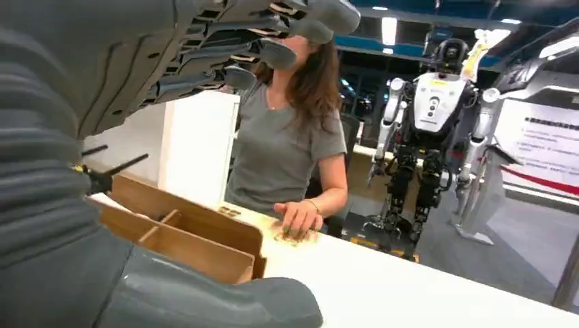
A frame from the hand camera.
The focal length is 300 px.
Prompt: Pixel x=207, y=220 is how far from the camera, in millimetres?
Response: approx. 267mm

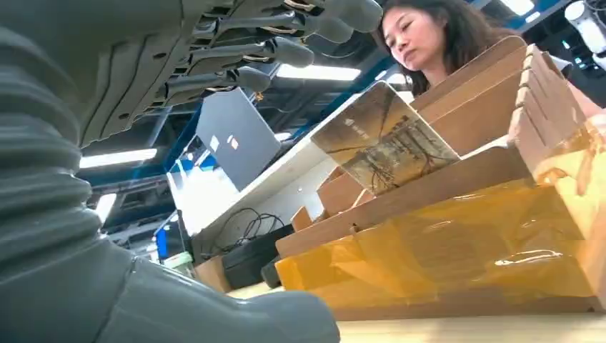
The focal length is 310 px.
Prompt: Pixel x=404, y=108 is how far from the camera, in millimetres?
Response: approx. 125mm

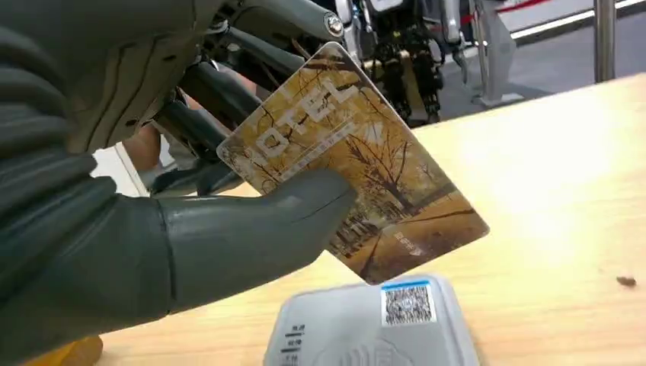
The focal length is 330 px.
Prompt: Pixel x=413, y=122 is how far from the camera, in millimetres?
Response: approx. 2071mm

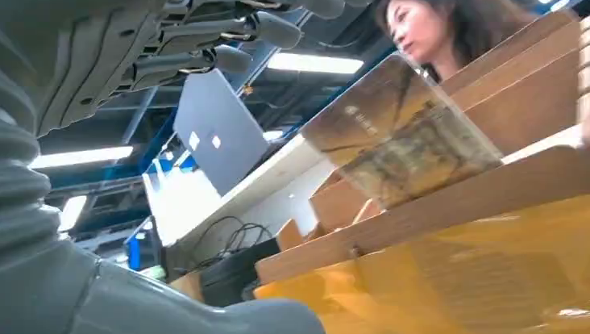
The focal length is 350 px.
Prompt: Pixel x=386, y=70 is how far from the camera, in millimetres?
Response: approx. 104mm

